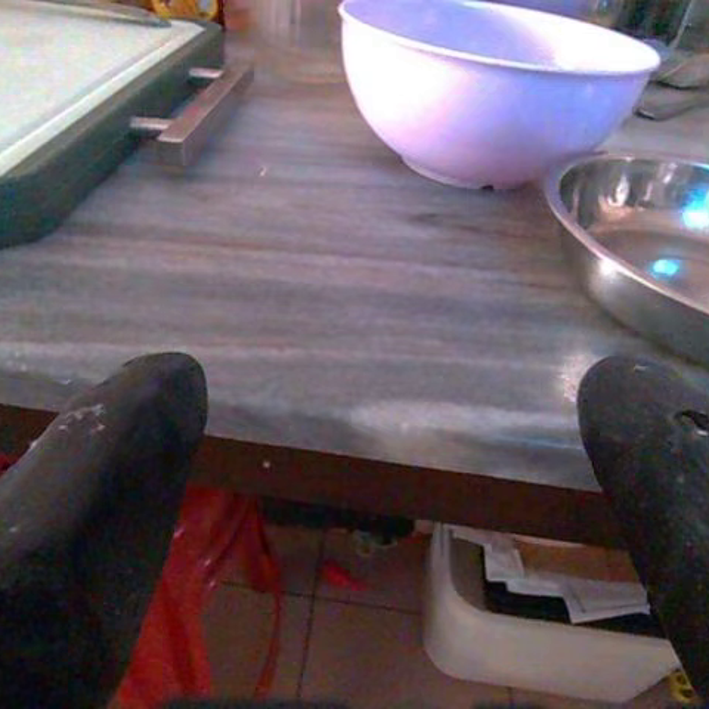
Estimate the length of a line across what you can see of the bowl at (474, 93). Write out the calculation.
True span ≈ 11.5 cm
Edges: (351, 88), (636, 101)
Apparent span = √((636 − 351)² + (101 − 88)²) = 285 px
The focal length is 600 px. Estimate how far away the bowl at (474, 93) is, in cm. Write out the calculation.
Depth = focal length × true span ÷ apparent span = 600 × 11.5 ÷ 285 = 24.2 cm
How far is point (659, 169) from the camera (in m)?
0.256
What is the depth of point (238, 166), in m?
0.272
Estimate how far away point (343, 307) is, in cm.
19.7
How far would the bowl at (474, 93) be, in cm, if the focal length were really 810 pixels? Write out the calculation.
Depth = focal length × true span ÷ apparent span = 810 × 11.5 ÷ 285 = 32.7 cm
